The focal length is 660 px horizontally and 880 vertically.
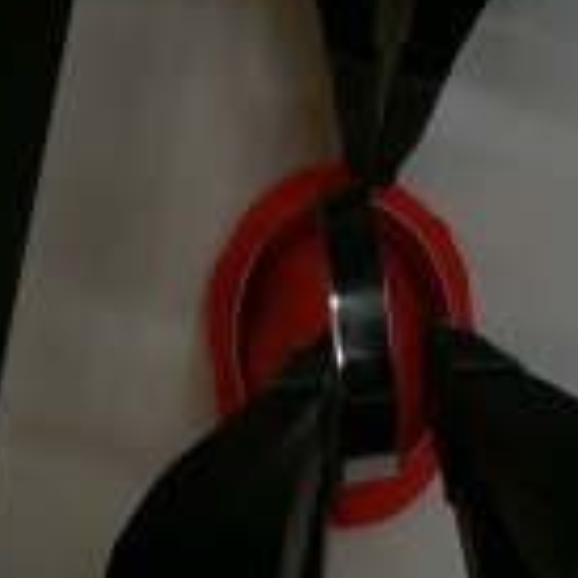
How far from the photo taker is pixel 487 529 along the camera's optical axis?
0.369ft

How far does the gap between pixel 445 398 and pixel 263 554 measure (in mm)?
59

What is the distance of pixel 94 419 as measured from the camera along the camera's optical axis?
214 mm

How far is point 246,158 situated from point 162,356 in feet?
0.18

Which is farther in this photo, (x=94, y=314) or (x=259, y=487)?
(x=94, y=314)

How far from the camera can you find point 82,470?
0.21 meters

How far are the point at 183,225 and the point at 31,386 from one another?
0.06 metres

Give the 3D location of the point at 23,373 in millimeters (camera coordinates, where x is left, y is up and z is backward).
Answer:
(83, -20, -216)

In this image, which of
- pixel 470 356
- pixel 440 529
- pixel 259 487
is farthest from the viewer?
pixel 440 529

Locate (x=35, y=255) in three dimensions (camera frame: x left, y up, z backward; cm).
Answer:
(8.0, 0.8, -21.8)

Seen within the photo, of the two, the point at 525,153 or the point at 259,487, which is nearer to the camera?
the point at 259,487

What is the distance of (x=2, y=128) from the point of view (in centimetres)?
22.0

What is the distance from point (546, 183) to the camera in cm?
21.5

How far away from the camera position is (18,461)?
0.702ft

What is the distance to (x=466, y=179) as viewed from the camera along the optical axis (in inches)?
8.48

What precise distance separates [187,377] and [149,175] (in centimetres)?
5.1

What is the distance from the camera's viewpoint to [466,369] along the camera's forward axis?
0.372 ft

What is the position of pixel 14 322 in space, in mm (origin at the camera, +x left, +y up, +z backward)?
(86, -8, -217)

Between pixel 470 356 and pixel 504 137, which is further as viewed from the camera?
pixel 504 137

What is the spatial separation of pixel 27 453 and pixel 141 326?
46mm

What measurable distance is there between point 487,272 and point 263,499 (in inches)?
5.90

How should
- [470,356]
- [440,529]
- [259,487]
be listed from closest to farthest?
[259,487], [470,356], [440,529]

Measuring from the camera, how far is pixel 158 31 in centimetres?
22.1
